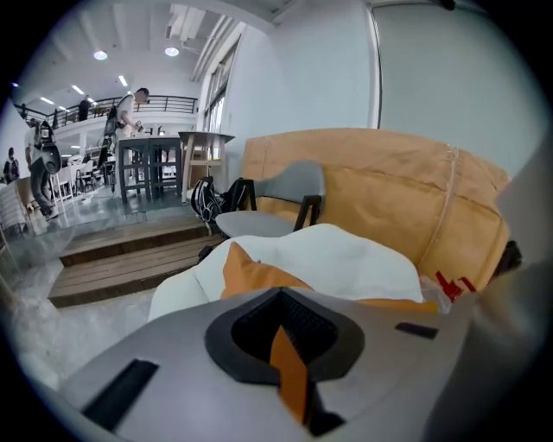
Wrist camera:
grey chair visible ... yes
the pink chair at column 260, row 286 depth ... not in this picture
